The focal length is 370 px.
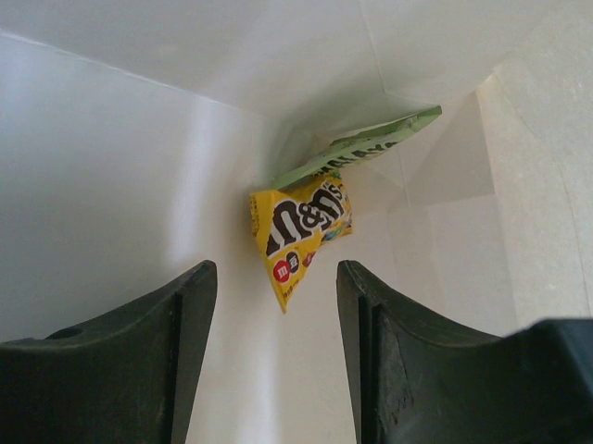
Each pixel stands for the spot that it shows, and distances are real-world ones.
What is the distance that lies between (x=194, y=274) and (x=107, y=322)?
0.042 m

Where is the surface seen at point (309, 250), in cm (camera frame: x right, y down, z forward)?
(0.7, 1.3, 19.8)

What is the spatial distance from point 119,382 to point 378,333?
0.056m

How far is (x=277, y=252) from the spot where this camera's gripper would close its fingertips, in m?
0.031

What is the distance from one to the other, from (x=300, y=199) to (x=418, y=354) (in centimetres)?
14.5

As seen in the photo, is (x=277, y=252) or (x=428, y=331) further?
(x=277, y=252)

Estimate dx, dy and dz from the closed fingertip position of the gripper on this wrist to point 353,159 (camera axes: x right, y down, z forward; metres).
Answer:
(0.040, -0.055, 0.060)

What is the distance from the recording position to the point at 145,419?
7.5 cm

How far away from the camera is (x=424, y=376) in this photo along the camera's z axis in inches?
2.32

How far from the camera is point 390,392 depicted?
7.8 cm

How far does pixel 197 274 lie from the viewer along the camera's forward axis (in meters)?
0.122

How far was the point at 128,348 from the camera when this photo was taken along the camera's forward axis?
67mm

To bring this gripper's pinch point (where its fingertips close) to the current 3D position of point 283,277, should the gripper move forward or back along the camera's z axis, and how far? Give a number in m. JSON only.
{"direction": "forward", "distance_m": 0.032}

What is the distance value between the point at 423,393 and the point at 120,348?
5.3 centimetres

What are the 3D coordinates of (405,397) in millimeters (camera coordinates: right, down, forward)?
(20, 33, 68)

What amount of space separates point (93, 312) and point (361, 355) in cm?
9.5

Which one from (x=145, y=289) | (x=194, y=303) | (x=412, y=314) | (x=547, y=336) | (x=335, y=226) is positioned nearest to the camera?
(x=547, y=336)

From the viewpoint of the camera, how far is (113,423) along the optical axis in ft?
0.215

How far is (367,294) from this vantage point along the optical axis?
10.2 cm

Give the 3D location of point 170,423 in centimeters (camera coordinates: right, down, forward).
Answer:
(-3.2, 5.0, 9.1)

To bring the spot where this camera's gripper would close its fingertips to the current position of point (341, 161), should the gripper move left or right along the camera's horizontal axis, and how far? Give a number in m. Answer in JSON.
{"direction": "right", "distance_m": 0.033}

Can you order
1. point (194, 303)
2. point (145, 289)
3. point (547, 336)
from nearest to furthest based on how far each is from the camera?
point (547, 336), point (194, 303), point (145, 289)

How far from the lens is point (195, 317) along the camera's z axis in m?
0.113

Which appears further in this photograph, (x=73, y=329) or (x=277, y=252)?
(x=277, y=252)

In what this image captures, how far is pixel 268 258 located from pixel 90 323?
10.0 cm

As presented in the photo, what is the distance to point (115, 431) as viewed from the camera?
0.067 meters

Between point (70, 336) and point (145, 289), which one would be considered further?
point (145, 289)
